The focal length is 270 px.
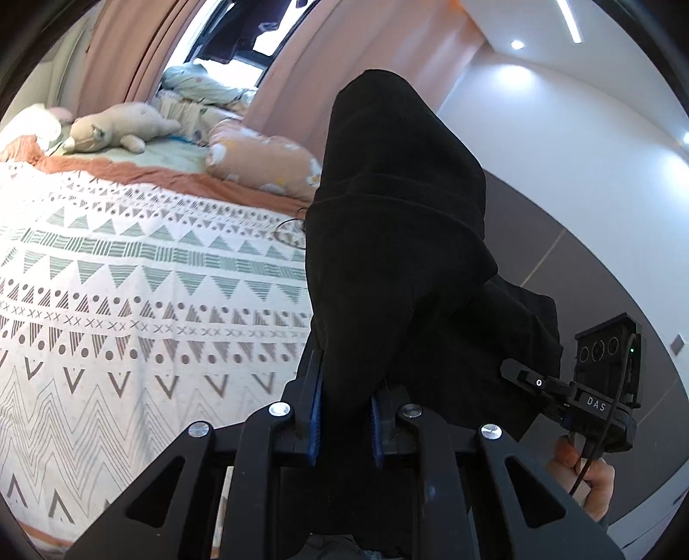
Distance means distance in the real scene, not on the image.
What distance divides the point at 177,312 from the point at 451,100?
2.365 m

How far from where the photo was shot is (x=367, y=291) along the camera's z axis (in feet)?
0.321

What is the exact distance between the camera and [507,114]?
1.279m

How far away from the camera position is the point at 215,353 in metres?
0.401

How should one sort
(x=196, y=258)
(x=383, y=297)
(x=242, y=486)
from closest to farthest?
1. (x=242, y=486)
2. (x=383, y=297)
3. (x=196, y=258)

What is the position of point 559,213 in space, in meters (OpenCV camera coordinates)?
(1.232, -0.448, 1.073)

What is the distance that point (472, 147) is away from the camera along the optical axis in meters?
1.520

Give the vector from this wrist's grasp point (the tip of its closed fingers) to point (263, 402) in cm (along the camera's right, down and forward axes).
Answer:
(-12.3, 13.8, 25.0)

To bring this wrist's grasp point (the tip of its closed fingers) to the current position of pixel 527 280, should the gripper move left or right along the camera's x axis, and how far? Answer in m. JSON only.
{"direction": "right", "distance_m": 1.036}

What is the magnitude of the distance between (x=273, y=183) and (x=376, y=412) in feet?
3.723

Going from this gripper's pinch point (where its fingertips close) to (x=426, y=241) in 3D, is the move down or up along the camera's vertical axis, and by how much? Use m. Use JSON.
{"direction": "up", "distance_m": 0.057}

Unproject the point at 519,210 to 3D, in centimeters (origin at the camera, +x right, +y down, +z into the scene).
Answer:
(106.3, -48.6, 126.4)

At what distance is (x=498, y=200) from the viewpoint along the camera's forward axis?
4.528 ft

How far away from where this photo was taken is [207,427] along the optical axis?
6.8cm

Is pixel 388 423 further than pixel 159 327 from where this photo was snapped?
No

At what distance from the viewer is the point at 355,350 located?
0.309 feet

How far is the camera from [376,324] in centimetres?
9.5

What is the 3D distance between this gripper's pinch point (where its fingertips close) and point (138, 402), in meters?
0.333

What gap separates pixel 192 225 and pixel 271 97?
110.8 cm

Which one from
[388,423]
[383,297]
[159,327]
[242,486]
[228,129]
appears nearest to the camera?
[242,486]

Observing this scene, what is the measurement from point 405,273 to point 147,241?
0.637 meters

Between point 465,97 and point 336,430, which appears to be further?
point 465,97

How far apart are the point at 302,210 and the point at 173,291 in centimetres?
71.9

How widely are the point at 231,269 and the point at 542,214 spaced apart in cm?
157.3

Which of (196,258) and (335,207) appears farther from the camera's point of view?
(196,258)

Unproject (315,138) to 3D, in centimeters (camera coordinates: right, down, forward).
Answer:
(-16.7, -99.6, 150.3)

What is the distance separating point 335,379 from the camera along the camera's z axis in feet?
0.311
